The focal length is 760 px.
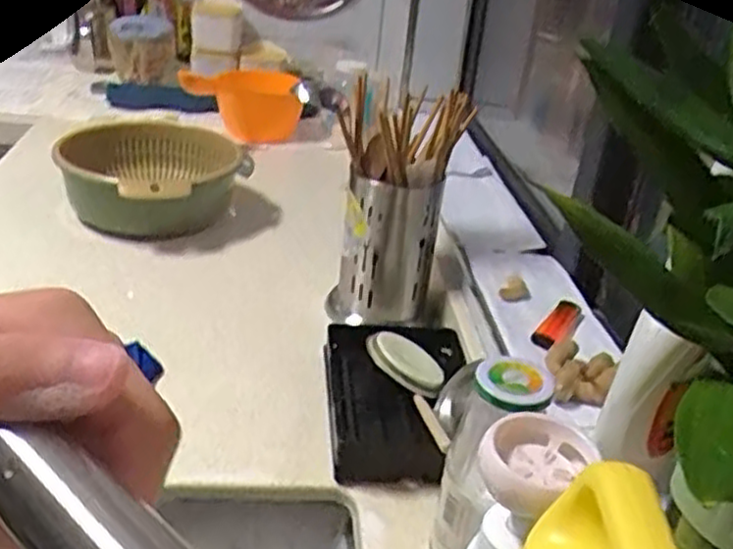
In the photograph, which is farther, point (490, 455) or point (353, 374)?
point (353, 374)

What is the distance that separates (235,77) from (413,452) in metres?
0.871

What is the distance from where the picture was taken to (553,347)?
64.9 cm

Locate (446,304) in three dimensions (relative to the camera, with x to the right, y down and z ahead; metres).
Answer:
(0.084, 0.031, 0.791)

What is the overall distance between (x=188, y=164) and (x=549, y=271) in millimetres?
466

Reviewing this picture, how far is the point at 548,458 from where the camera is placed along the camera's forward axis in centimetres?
41.9

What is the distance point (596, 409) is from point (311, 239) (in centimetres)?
75.5

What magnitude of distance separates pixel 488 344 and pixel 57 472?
55.6cm

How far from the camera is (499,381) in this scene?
468 mm

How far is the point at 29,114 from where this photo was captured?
1385 millimetres

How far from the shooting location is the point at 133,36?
153.0 cm

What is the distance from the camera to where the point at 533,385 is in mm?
466

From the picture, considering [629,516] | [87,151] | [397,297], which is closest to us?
[629,516]

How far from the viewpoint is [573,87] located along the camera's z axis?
108.3 cm

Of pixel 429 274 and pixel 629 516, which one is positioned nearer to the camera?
pixel 629 516

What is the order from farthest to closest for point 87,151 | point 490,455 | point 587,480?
point 87,151, point 490,455, point 587,480

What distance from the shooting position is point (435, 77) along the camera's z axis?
1.222 m

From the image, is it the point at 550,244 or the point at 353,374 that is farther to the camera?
the point at 550,244

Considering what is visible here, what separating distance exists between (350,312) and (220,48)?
85.8 cm

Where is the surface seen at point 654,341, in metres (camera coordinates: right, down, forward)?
(0.186, 0.043, 0.491)

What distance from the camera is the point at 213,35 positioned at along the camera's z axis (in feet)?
4.863

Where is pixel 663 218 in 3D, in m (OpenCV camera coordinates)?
(0.151, -0.029, 0.387)

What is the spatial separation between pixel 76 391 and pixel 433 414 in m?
0.491
